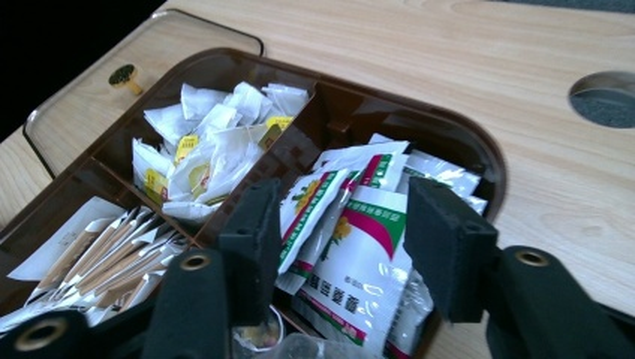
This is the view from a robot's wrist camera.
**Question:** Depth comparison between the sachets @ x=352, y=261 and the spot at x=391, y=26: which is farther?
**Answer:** the spot at x=391, y=26

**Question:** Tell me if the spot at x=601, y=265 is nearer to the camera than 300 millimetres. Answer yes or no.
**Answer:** yes

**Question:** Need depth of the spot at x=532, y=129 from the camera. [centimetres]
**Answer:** 21.5 centimetres

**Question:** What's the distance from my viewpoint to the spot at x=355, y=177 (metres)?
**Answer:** 0.179 metres

